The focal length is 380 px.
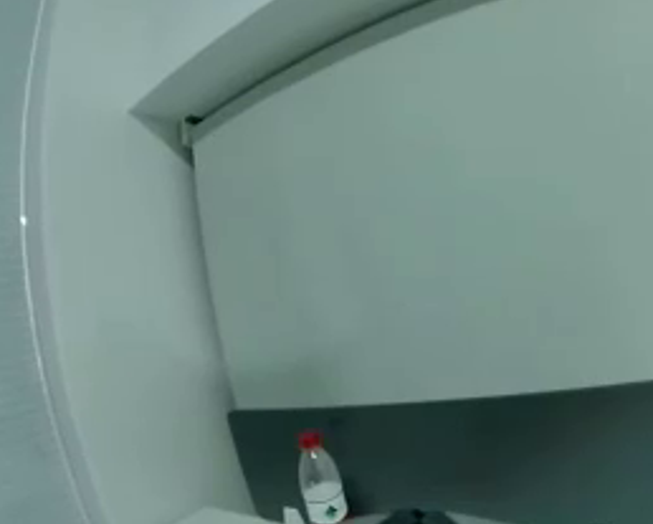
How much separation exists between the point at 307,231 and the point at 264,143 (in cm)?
25.4

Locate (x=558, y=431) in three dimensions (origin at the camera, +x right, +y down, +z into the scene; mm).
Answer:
(274, 202, 370)

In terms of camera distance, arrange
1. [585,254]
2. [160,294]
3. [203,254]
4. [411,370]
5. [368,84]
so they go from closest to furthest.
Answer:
[585,254]
[411,370]
[368,84]
[160,294]
[203,254]

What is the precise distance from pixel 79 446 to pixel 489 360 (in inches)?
32.77

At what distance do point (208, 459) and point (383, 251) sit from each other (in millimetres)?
675

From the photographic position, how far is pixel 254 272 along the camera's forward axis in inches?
36.22

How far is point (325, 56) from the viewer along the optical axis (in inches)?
32.56

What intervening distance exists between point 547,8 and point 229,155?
77.1cm

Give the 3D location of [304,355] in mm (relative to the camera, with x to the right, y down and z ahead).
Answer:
(-51, 203, 830)

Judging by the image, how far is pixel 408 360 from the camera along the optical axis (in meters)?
0.687

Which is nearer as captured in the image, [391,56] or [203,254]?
[391,56]

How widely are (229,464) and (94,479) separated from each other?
34.0 cm

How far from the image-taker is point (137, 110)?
100.5 centimetres

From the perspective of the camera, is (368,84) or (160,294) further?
(160,294)

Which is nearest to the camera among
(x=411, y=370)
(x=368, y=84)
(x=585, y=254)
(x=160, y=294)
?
(x=585, y=254)

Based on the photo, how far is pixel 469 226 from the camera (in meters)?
0.631

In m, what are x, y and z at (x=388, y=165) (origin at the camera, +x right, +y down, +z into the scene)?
(0.114, -0.186, 0.726)

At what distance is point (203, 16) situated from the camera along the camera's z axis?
0.850 metres

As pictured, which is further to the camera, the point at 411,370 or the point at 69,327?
the point at 69,327

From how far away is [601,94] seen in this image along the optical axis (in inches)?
20.00

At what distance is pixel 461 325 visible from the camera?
2.068ft

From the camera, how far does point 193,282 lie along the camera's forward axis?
1.024 meters

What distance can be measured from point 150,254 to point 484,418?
33.70 inches
